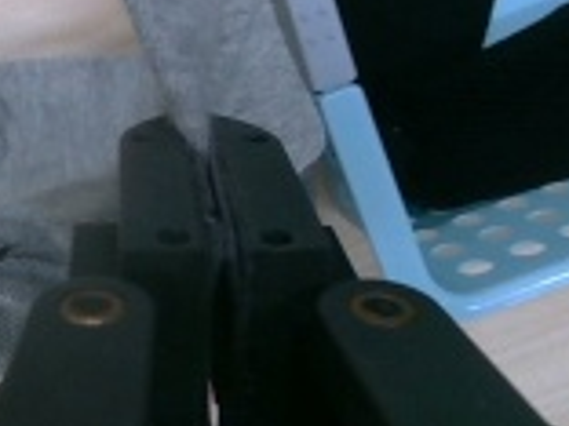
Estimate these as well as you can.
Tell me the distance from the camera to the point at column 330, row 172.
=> 27.9 centimetres
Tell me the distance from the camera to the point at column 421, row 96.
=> 27.5 centimetres
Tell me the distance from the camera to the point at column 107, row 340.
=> 6.7 centimetres
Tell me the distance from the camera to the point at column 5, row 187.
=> 25.0 centimetres
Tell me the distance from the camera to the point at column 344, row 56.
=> 19.1 centimetres
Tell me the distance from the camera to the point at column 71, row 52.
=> 25.2 centimetres
